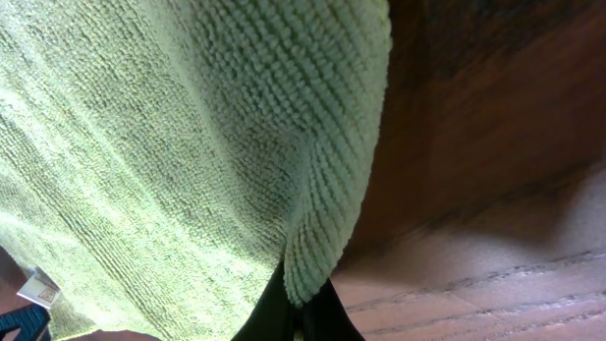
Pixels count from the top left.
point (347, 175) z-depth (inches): 3
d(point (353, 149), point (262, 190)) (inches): 1
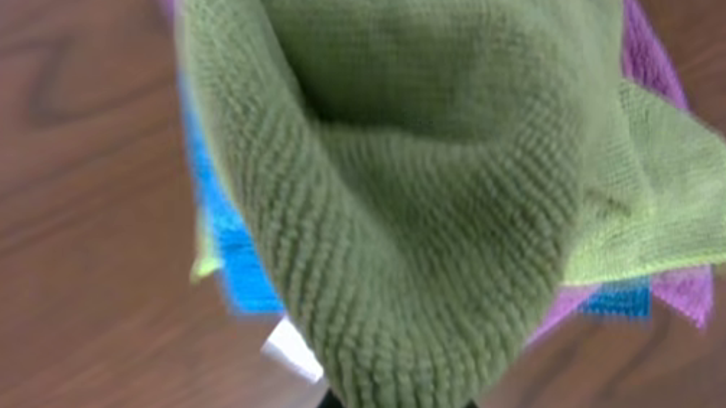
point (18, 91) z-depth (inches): 11
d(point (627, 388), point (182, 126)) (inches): 10
